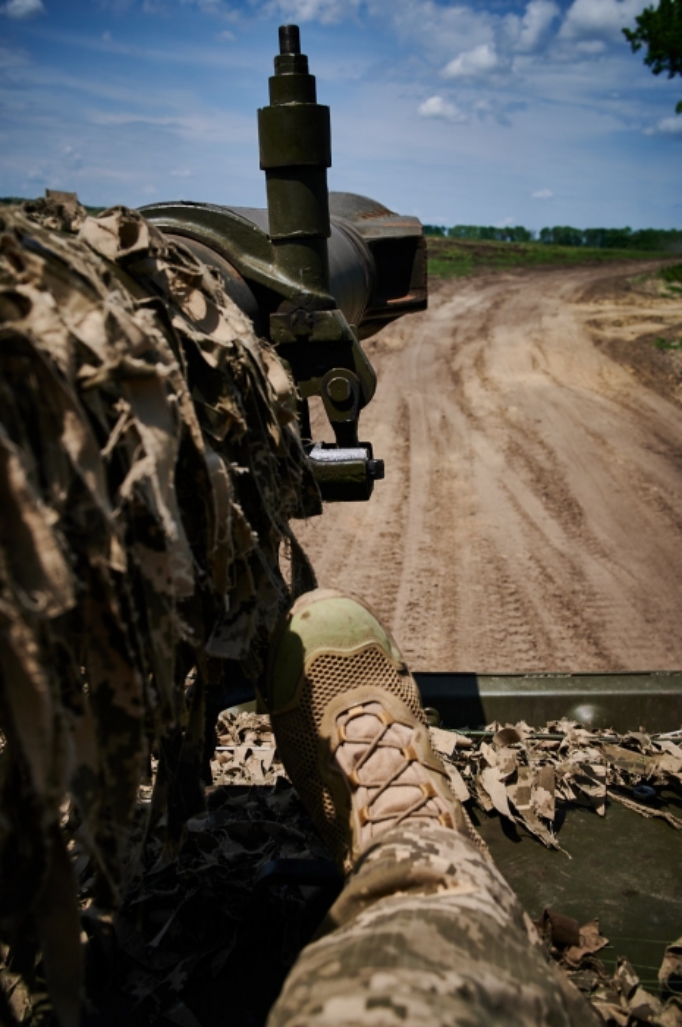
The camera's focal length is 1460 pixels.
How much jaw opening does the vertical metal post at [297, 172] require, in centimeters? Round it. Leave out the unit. 7
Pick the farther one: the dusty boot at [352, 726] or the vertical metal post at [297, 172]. vertical metal post
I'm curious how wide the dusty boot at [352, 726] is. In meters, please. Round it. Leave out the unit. 0.12
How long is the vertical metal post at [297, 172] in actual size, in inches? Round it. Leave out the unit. 12
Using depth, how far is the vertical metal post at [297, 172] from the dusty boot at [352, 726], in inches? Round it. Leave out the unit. 27
